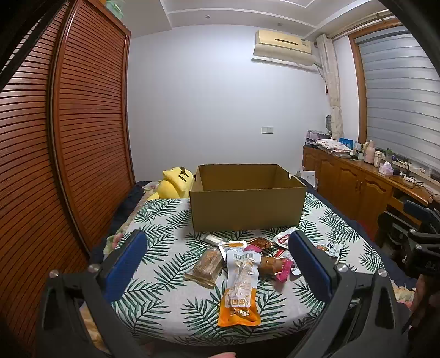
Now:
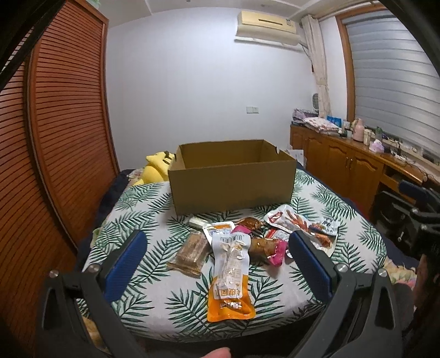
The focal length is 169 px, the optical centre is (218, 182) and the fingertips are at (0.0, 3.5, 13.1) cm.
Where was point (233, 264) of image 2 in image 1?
[244, 278]
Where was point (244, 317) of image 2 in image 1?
[250, 324]
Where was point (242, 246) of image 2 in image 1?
[253, 263]
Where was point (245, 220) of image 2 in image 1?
[257, 240]
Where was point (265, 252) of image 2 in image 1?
[273, 269]
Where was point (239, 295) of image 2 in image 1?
[248, 305]
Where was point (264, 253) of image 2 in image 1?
[272, 270]
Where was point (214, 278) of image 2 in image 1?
[227, 289]
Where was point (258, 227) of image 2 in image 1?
[268, 247]
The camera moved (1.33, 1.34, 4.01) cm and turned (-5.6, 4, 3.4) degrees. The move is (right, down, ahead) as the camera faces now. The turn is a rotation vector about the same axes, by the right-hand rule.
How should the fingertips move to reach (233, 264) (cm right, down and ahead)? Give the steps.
Same point in image 1: (244, 278)
Lens distortion: too large to triangulate
Estimated depth ≈ 24.5 cm
Right of the camera ≈ 2.3 cm
Down from the camera ≈ 12.9 cm
Offset = (right, down, depth) − fingertips = (2.3, 12.9, 24.5) − (0.0, 3.5, 13.1) = (2.3, 9.4, 11.4) cm
If I closed now, would that point be between the fingertips? no
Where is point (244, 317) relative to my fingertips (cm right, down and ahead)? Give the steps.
Same point in image 1: (250, 324)
Lens distortion: too large to triangulate
Estimated depth ≈ 17.5 cm
Right of the camera ≈ 3.5 cm
Down from the camera ≈ 18.5 cm
Offset = (right, down, depth) − fingertips = (3.5, 18.5, 17.5) − (0.0, 3.5, 13.1) = (3.5, 15.0, 4.4) cm
If I closed now, would that point be between the fingertips? no
